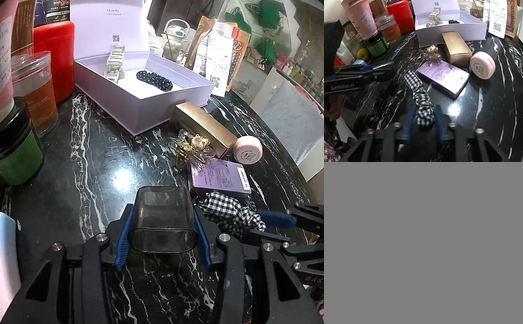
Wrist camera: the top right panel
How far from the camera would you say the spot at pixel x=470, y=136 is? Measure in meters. 0.063 m or so.
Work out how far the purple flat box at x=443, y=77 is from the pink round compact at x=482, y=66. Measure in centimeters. Close to 7.1 cm.
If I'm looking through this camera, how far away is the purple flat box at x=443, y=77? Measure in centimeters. The depth is 15.4 cm.
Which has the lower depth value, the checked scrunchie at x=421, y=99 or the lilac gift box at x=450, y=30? The checked scrunchie is the nearer one.
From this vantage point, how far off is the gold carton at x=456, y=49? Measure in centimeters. Approximately 15.9 cm.
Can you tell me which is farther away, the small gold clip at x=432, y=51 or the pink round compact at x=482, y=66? The small gold clip, I'd say.
